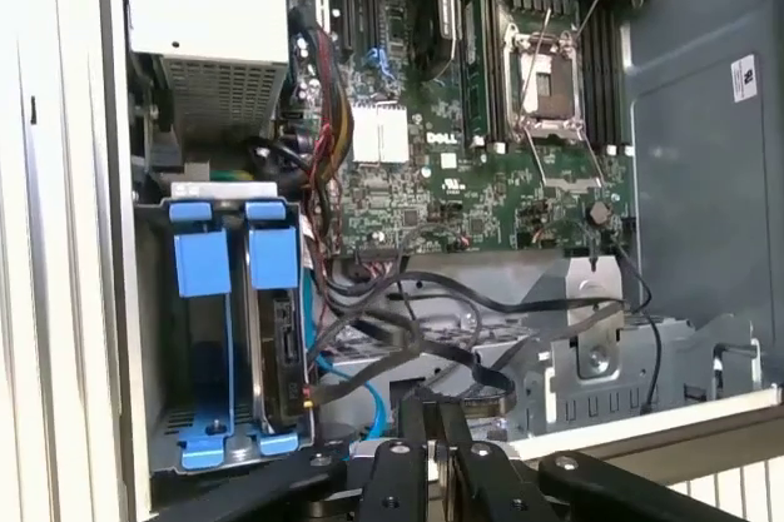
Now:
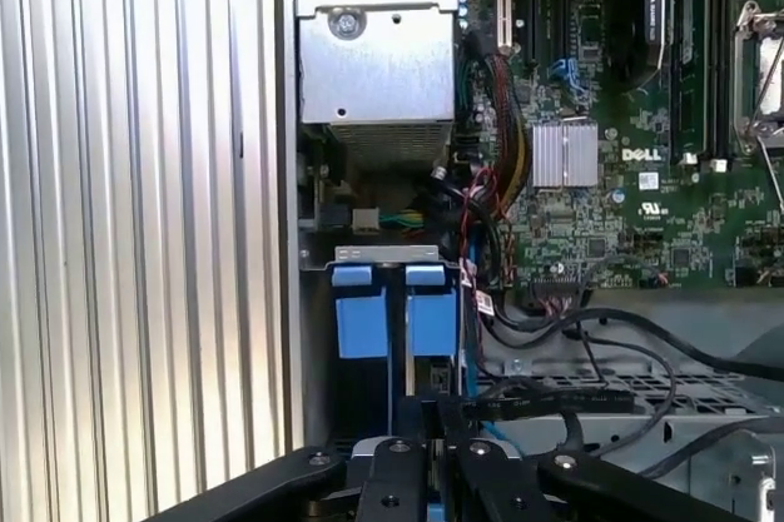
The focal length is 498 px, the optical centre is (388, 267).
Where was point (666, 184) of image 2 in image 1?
[462, 164]
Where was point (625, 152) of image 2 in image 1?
[429, 135]
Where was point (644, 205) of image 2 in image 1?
[446, 181]
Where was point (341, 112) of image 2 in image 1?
[174, 44]
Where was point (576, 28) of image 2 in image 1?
[384, 25]
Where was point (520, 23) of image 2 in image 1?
[336, 13]
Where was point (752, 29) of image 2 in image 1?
[514, 45]
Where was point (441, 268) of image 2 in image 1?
[281, 204]
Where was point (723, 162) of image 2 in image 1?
[502, 145]
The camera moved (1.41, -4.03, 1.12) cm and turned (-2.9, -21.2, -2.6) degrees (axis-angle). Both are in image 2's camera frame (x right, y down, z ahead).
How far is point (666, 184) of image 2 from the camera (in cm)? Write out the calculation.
In image 1: (462, 164)
Lens distortion: small
Without the rotation = (462, 164) rotated by (2.9, 21.2, 2.6) degrees = (680, 129)
Disparity in y = 129 - 184 = -55 px
Pixels from centre = 129 - 267 = -138 px
Depth = (focal length × move down - pixels from centre × move ahead) / disparity = (498 × (-4.03) - (-138) × 1.12) / (-55) = (-2006.94 - (-154.56)) / (-55) = -1852.38 / (-55) = 33.7 cm
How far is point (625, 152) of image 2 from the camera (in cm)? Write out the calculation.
In image 1: (429, 135)
Lens distortion: small
Without the rotation = (429, 135) rotated by (2.9, 21.2, 2.6) degrees = (640, 98)
Disparity in y = 98 - 152 = -54 px
Pixels from centre = 98 - 267 = -169 px
Depth = (focal length × move down - pixels from centre × move ahead) / disparity = (498 × (-4.03) - (-169) × 1.12) / (-54) = (-2006.94 - (-189.28)) / (-54) = -1817.66 / (-54) = 33.7 cm
